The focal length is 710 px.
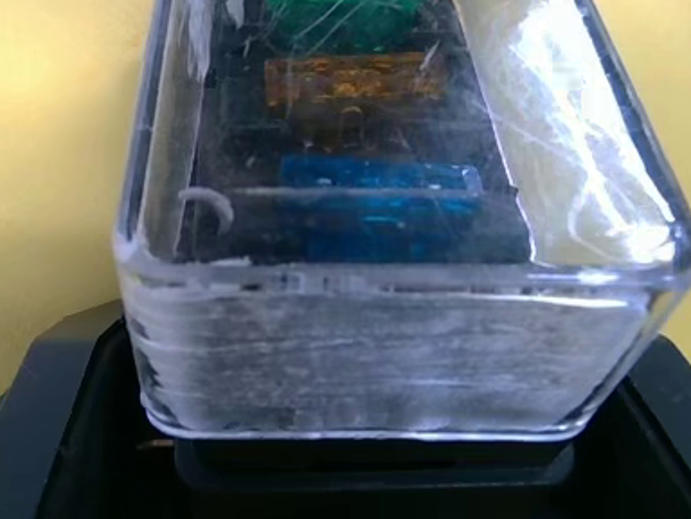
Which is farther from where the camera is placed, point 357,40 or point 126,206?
point 357,40

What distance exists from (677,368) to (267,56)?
0.052 meters

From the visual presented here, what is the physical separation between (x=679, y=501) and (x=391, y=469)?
0.081 ft

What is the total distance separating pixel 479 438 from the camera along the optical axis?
0.067m

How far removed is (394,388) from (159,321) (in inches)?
0.82

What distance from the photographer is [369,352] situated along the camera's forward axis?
58 millimetres

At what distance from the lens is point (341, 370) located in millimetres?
59

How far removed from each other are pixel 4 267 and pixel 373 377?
6.6 cm

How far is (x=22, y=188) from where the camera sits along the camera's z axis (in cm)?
10.9

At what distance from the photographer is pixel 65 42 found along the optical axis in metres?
0.130

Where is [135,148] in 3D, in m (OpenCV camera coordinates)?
(-0.018, -0.009, 0.059)

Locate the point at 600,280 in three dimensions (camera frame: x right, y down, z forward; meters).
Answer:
(0.019, 0.002, 0.056)

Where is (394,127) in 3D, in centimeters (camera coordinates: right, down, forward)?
(0.5, -1.3, 6.9)

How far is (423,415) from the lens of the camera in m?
0.064

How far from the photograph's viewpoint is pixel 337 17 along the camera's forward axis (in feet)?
0.265

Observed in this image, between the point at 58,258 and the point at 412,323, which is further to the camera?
the point at 58,258

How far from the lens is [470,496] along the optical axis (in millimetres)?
70

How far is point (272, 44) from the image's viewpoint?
7.6cm

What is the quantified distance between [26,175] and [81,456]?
6.5 centimetres

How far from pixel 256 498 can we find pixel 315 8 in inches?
2.12
